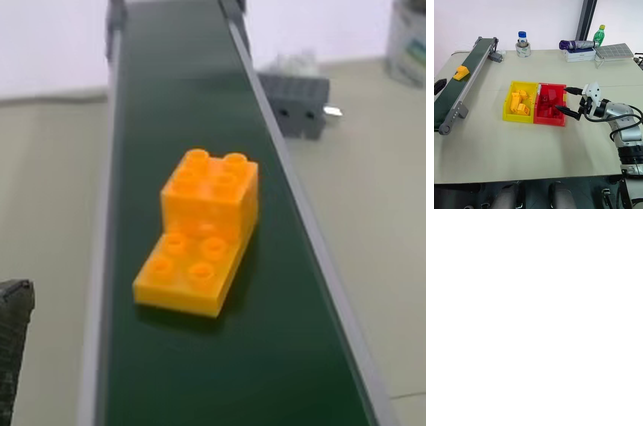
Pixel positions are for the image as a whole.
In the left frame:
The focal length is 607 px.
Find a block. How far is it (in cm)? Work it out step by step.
Location: (202, 229)
Edges: (162, 220), (248, 246)
Span in pixels = √((248 − 162)² + (246 − 220)²) = 90 px
Actual span ≈ 3.1 cm
Depth = focal length × actual span / span in pixels = 607 × 3.1 / 90 = 20.9 cm
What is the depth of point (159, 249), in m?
0.205
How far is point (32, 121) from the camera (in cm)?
54.0
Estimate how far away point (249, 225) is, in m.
0.215
